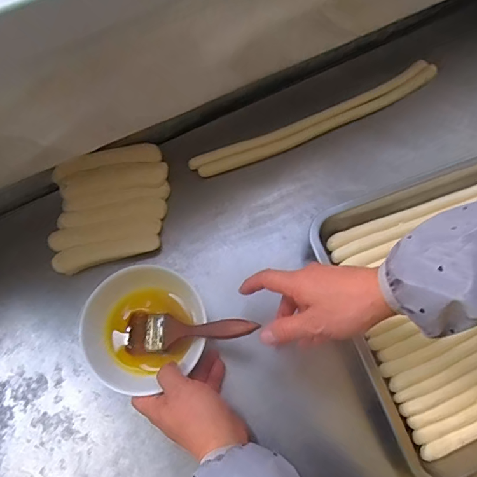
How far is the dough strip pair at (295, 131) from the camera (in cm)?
61.0
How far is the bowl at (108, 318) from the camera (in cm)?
50.8
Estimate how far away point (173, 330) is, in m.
0.47
